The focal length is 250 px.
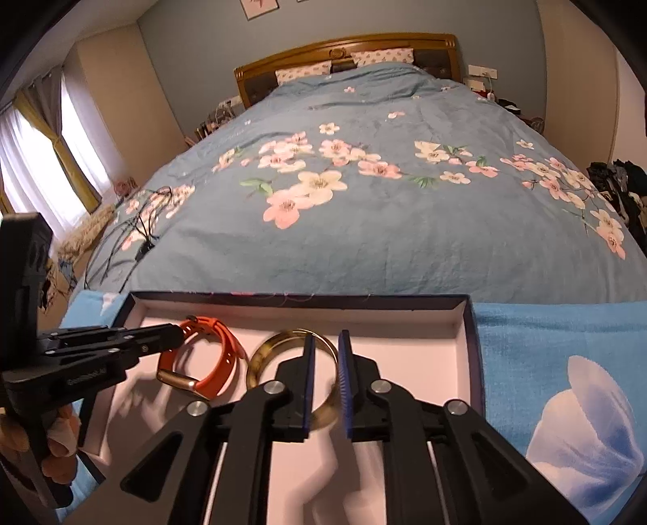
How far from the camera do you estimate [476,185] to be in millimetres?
366

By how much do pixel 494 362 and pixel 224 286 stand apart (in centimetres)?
34.4

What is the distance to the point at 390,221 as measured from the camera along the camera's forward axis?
12.55 inches

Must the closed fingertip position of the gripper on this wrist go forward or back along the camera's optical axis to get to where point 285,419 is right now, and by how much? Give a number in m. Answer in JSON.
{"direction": "back", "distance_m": 0.062}

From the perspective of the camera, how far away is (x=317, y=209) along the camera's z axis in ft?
1.173

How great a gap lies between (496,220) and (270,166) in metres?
0.421

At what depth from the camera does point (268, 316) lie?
0.543 feet

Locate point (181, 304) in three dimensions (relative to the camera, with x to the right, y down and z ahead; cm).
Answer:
(-12.4, 2.1, 18.9)

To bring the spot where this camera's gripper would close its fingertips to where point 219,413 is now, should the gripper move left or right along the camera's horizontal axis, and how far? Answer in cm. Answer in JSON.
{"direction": "left", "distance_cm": 3.6}

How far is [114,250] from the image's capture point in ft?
1.894

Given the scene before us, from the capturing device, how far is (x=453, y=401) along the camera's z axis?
0.067 meters

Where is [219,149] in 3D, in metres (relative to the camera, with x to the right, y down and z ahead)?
(-0.408, -0.507, 0.805)

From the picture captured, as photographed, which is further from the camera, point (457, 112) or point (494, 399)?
point (457, 112)

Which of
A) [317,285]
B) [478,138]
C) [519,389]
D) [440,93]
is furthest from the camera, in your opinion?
[440,93]

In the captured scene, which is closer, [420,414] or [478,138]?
[420,414]

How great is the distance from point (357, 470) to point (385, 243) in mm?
255

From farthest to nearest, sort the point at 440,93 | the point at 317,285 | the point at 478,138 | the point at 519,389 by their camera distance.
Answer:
the point at 440,93 > the point at 478,138 > the point at 317,285 > the point at 519,389

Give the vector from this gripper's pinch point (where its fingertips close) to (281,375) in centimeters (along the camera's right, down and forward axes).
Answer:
(-1.8, 0.0, -4.0)

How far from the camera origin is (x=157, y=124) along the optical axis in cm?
174.5

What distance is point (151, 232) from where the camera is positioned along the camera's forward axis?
596mm

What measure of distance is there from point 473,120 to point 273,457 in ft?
3.208

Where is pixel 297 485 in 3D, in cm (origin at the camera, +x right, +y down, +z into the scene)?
(-1.5, 11.5, 10.3)

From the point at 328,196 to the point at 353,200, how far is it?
0.040 m

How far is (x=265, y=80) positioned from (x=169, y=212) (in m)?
1.647

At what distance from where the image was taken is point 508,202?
12.66 inches

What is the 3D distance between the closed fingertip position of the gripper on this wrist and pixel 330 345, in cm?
2.2

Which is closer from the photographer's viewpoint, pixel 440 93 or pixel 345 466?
pixel 345 466
